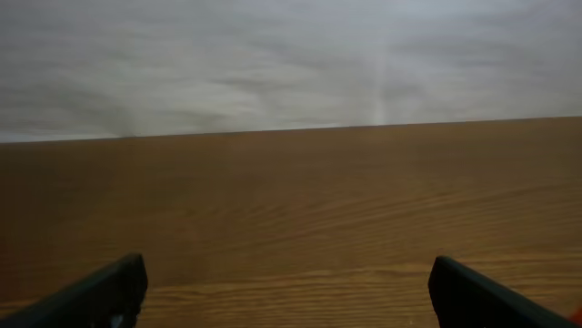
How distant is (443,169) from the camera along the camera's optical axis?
1.606ft

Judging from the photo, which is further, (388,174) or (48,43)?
(48,43)

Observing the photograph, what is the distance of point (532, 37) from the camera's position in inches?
23.45

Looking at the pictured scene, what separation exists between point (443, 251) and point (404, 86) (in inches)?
15.79

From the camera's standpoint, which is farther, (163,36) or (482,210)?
(163,36)

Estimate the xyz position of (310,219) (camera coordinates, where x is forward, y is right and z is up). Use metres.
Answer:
(0.385, 0.034, -0.071)

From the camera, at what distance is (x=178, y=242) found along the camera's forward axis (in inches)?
13.79

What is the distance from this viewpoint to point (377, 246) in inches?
13.40

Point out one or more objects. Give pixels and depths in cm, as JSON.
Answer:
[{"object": "pale wall", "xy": [291, 55], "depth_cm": 57.6}]

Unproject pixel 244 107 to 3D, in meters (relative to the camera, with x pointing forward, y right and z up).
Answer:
(0.619, -0.085, 0.119)

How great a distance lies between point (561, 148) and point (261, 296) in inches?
24.70

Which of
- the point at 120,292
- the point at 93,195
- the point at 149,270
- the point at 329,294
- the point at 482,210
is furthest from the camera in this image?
the point at 93,195

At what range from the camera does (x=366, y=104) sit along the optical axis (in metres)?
0.636

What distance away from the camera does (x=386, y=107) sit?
64.2 cm

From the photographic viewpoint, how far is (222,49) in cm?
56.1

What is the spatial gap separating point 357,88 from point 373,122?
0.088 metres

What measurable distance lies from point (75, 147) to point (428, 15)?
0.737m

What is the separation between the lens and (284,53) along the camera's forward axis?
57.3cm
